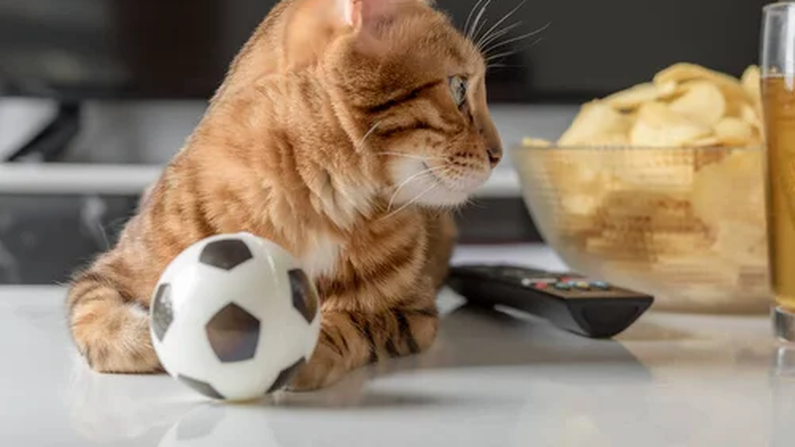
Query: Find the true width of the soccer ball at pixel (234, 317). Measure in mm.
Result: 67 millimeters
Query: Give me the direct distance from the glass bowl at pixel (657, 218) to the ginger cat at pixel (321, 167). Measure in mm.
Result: 221 millimeters
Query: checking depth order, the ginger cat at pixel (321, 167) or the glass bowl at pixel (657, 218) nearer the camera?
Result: The ginger cat
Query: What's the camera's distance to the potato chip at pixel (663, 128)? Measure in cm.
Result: 92.6 centimeters
